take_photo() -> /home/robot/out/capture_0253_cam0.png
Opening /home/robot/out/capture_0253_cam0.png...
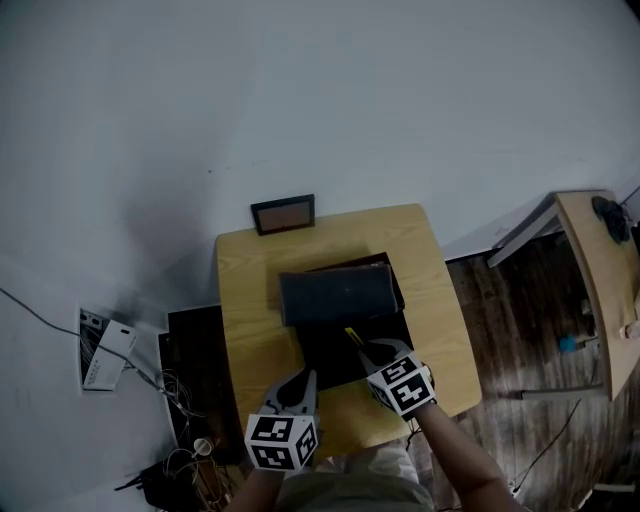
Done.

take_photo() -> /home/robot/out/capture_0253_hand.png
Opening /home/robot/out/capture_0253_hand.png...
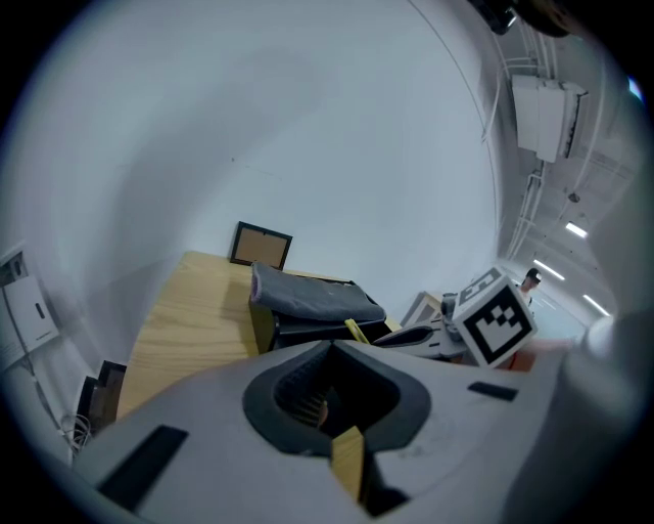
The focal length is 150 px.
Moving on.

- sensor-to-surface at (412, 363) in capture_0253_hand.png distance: 6.4 cm
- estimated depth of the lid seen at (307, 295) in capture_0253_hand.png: 24.3 cm
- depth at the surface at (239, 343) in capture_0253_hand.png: 19.5 cm
